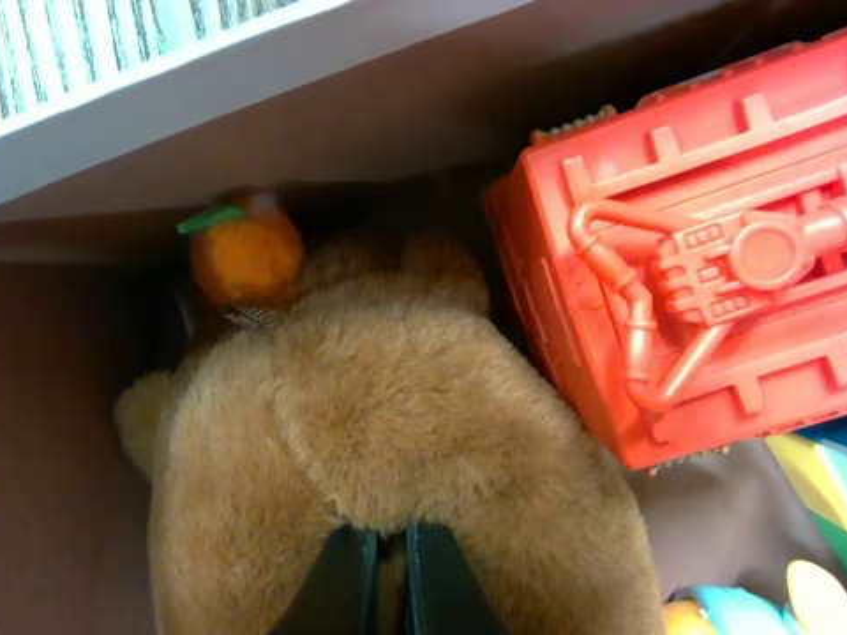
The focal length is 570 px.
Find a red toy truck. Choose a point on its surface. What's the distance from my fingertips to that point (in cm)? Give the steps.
Where the fingertips would meet: pixel (394, 525), depth ~ 9.5 cm
Red toy truck: pixel (727, 226), depth ~ 6.3 cm
Ahead = object depth - fingertip depth = 6.3 - 9.5 = -3.2 cm
Right of the fingertips ~ 3.7 cm
Down from the fingertips ~ -4.5 cm
Straight-line distance = sqrt(ahead**2 + right**2 + down**2) = sqrt((-3.2)**2 + 3.7**2 + (-4.5)**2) = 6.6 cm
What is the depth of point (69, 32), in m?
0.149
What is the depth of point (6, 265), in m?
0.094
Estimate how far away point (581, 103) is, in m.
0.101
